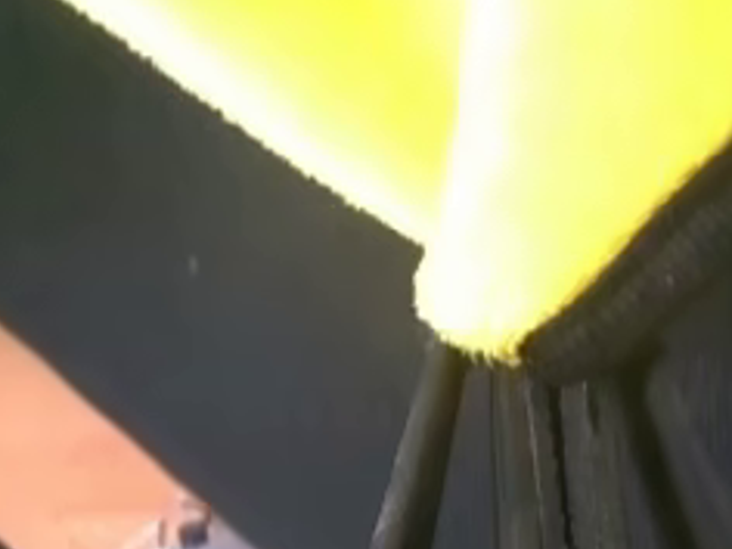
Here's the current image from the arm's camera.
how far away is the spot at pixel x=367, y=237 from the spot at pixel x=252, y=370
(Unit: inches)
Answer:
2.2 in.
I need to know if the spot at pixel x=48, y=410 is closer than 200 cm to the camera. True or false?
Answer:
True.
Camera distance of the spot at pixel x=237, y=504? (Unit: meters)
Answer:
0.285 m.
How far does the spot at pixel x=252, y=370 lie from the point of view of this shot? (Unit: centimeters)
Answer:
27.1 cm.
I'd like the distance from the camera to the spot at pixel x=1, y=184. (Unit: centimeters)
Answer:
31.2 cm.
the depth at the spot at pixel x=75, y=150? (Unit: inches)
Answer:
11.4 in.
